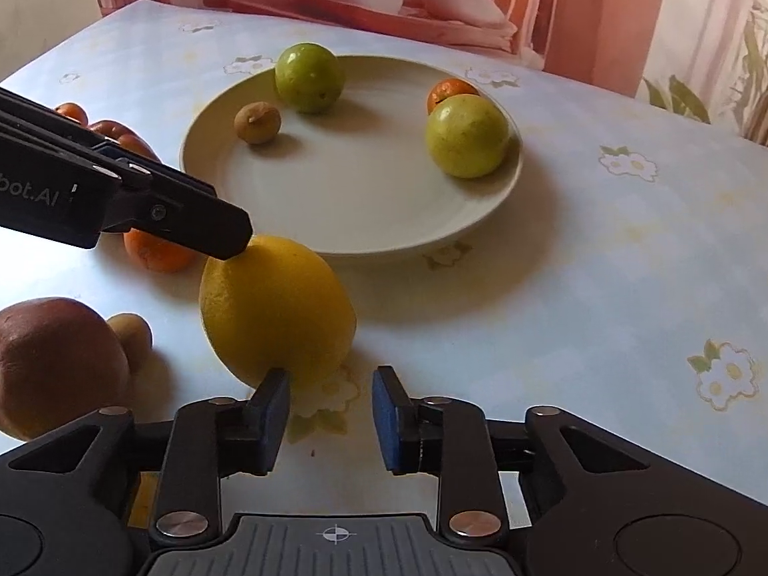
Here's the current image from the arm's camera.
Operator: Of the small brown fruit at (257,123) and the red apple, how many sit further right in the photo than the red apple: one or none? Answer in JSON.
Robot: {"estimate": "one"}
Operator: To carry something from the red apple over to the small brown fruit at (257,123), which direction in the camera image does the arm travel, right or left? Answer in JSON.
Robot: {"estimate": "right"}
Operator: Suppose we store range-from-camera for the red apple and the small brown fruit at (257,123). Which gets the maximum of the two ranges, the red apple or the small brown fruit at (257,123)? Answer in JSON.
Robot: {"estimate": "the small brown fruit"}
